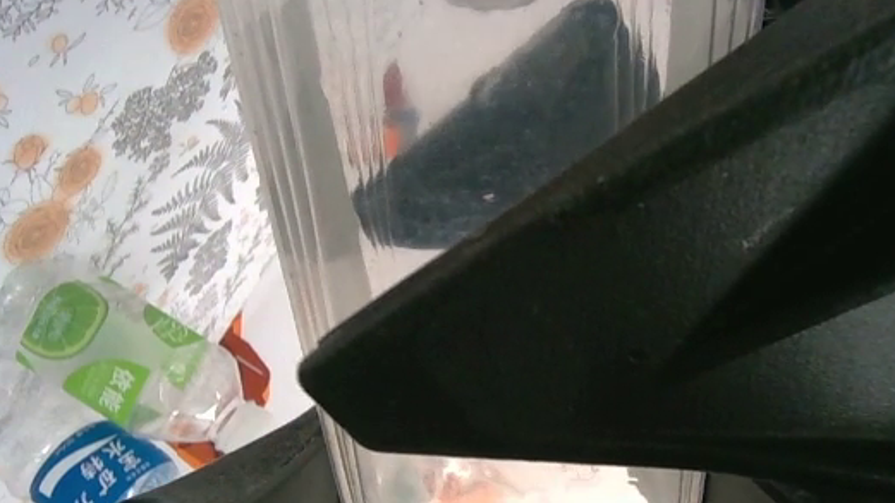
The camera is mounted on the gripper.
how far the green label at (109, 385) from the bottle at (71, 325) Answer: Approx. 3.8 centimeters
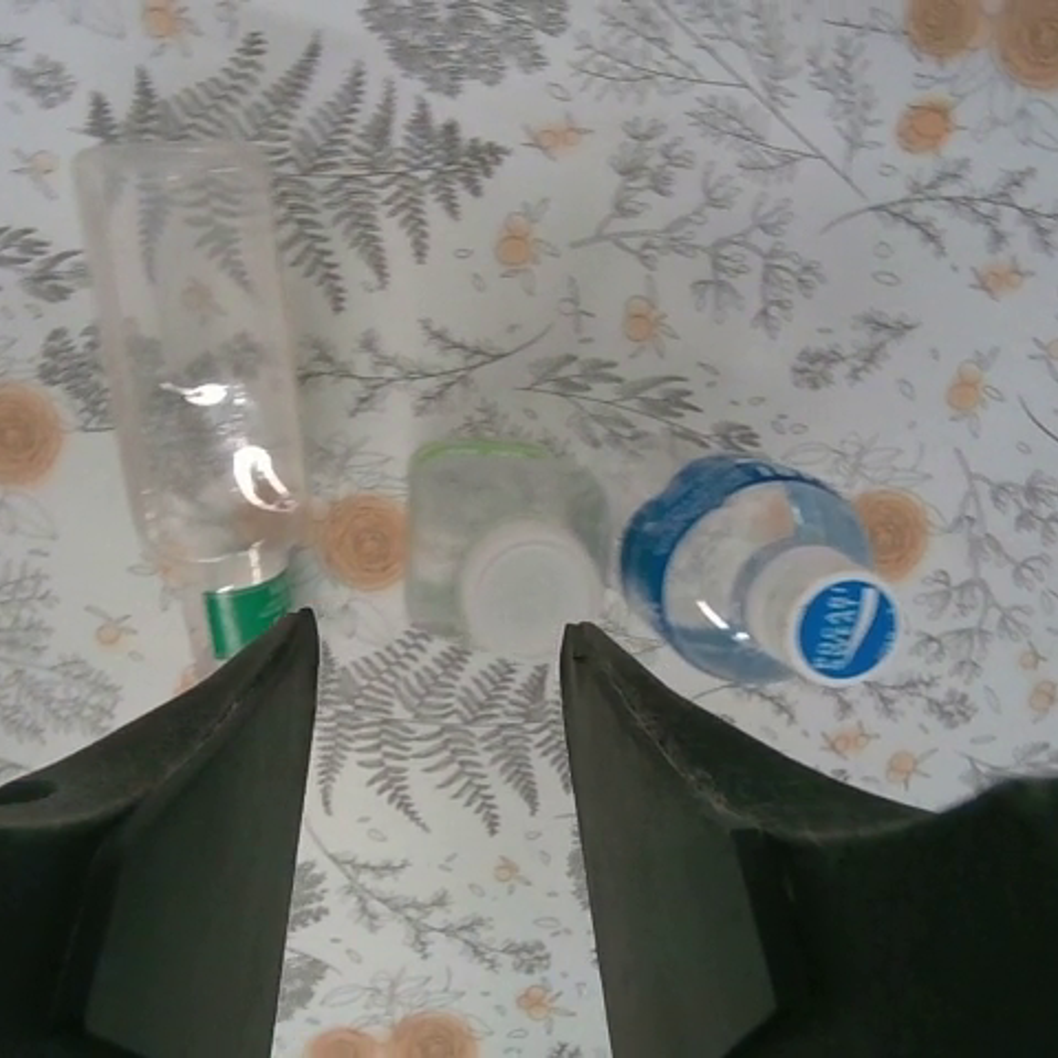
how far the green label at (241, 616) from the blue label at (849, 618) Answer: Approx. 20.2 centimeters
